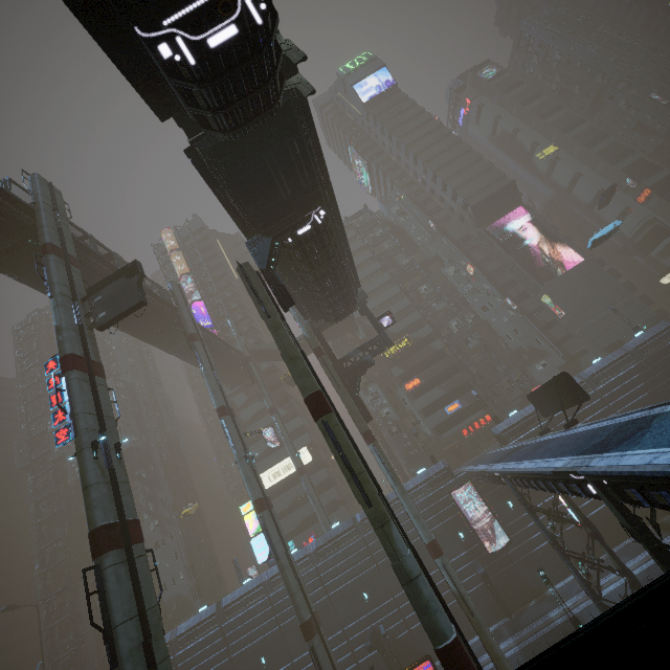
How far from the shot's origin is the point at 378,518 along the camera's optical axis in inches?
464

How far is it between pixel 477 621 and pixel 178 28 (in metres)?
32.9

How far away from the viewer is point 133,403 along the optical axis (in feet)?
215

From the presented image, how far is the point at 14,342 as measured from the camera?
258 ft

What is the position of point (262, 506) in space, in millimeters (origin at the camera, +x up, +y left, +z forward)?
(-14099, 5993, 27594)

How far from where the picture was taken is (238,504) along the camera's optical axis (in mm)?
78375

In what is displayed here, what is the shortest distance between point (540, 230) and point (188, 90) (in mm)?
66834

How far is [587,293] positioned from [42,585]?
330 feet

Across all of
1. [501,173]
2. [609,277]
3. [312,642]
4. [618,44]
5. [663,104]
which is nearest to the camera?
[312,642]

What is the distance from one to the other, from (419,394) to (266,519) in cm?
3016

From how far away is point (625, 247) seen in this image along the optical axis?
69000 millimetres

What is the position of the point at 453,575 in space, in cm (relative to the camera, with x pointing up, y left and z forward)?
(-1673, -827, 2333)

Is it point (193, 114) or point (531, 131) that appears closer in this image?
point (193, 114)

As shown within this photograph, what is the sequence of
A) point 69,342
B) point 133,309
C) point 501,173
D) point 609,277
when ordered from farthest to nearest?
point 501,173, point 609,277, point 133,309, point 69,342

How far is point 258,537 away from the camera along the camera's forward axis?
2741 cm

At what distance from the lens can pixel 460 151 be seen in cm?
6344

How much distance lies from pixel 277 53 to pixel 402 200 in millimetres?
61693

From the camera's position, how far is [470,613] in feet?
73.3

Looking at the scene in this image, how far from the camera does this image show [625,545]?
30.9 metres

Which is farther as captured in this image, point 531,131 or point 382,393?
point 531,131

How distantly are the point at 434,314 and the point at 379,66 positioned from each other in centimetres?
5754

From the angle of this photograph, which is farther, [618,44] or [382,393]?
[618,44]

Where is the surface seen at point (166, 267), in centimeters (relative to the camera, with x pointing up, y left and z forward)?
(1479, 3680, 7338)
